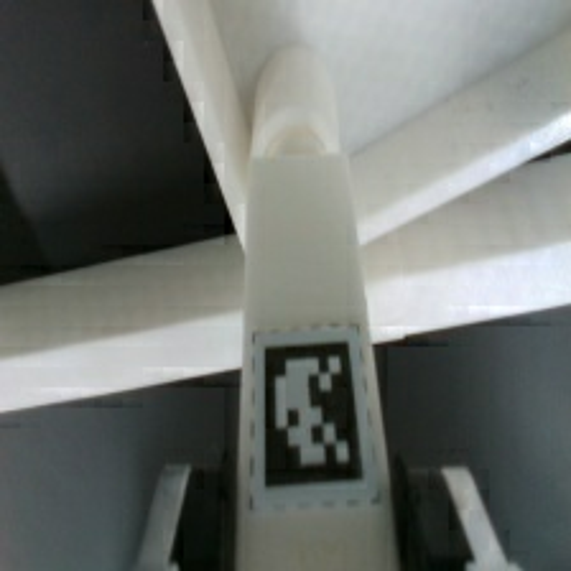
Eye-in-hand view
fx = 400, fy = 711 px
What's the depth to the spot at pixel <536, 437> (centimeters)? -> 24.7
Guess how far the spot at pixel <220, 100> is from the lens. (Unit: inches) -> 5.4
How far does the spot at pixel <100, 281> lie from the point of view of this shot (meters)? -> 0.189
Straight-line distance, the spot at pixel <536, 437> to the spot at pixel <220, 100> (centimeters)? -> 22.4
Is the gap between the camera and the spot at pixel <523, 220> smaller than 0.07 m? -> No.
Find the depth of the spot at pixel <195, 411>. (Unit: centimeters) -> 24.0
